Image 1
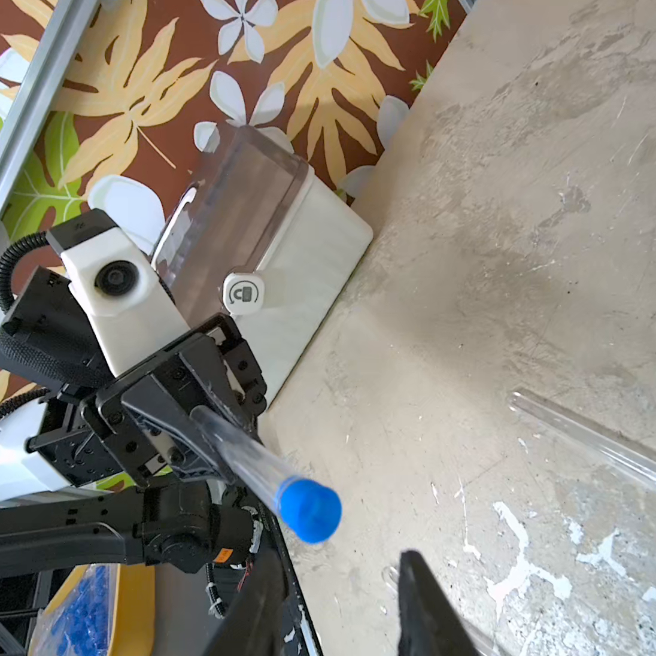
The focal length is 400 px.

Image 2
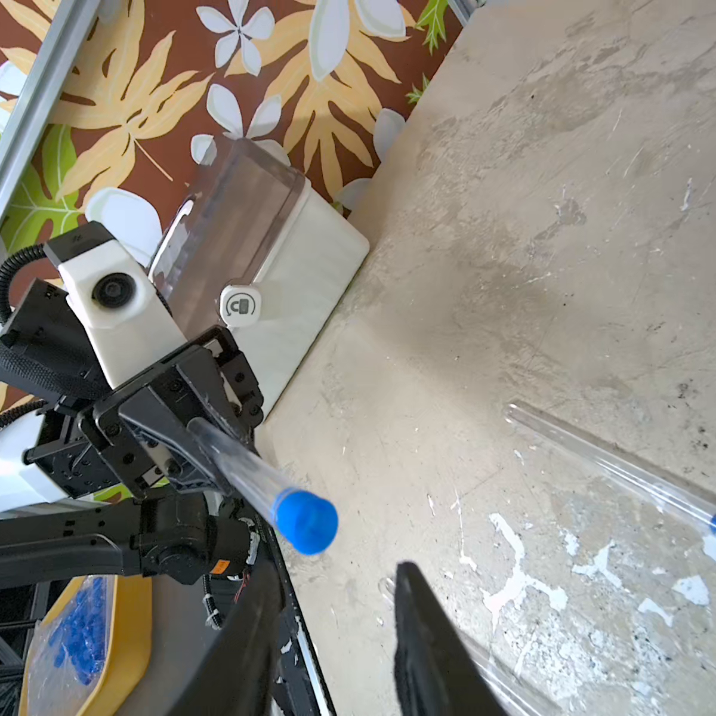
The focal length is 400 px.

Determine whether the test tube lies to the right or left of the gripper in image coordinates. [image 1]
right
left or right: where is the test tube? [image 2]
right
